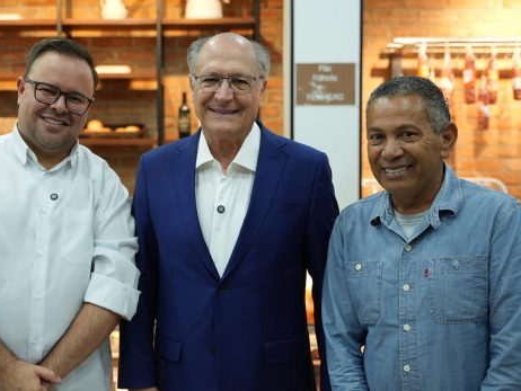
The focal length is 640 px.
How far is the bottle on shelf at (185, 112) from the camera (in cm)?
486.3
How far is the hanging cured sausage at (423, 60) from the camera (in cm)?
466.0
